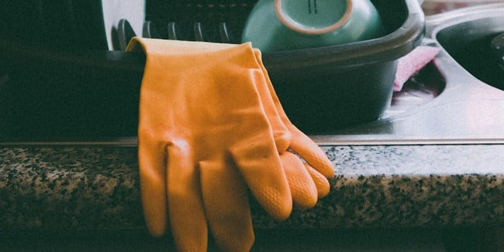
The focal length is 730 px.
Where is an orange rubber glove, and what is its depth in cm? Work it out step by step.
Pixel: (297, 139)
Opposite edges: (253, 49), (326, 194)
Apparent size = sqrt((326 - 253)^2 + (194 - 49)^2) = 162 px
True size ≈ 15.6 cm
Distance from the camera = focal length * true size / apparent size = 730 * 15.6 / 162 = 70.3 cm
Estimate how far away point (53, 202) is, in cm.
68.7
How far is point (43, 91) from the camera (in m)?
0.736
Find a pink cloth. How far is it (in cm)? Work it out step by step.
Pixel: (413, 64)
Opposite edges: (394, 82), (431, 46)
Apparent size = sqrt((431 - 394)^2 + (82 - 46)^2) = 52 px
True size ≈ 7.2 cm
Distance from the camera = focal length * true size / apparent size = 730 * 7.2 / 52 = 101.1 cm
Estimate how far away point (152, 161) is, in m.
0.677
